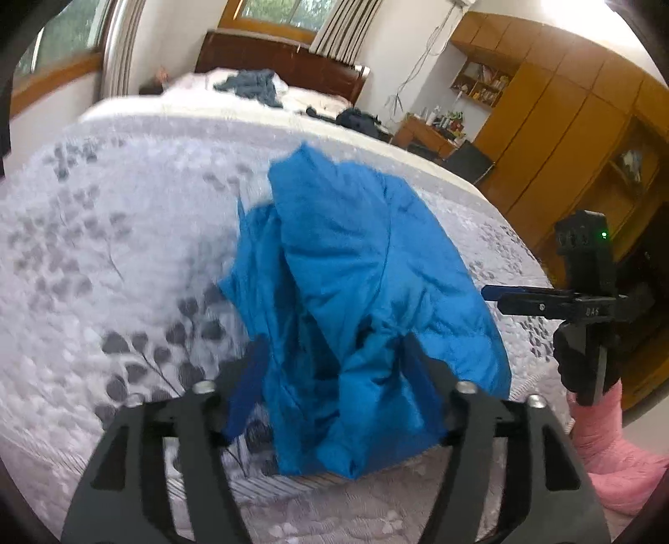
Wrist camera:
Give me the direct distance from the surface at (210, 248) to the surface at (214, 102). Estimated: 55.9cm.
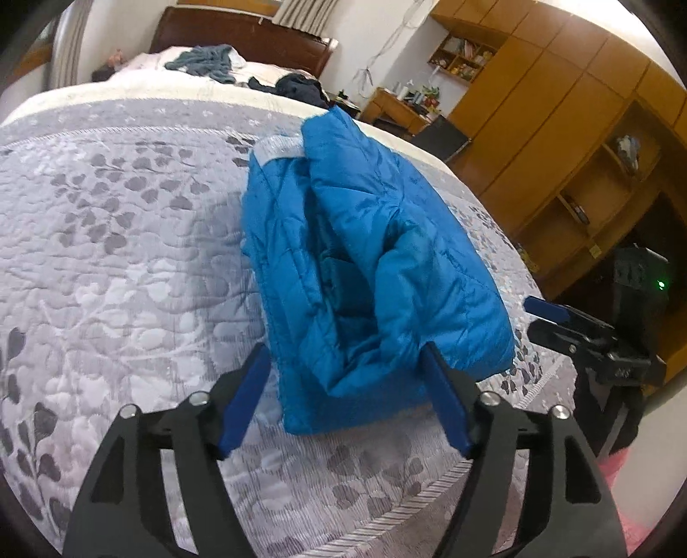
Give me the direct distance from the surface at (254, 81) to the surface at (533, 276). Estimated: 210.9cm.
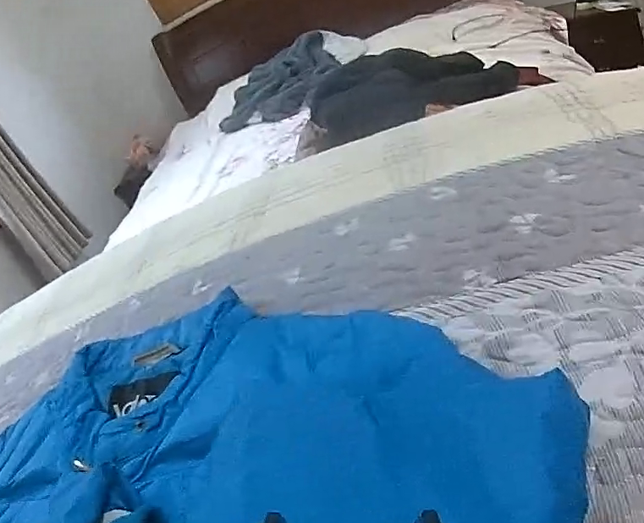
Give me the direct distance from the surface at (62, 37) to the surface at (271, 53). Estimated: 122.2cm.
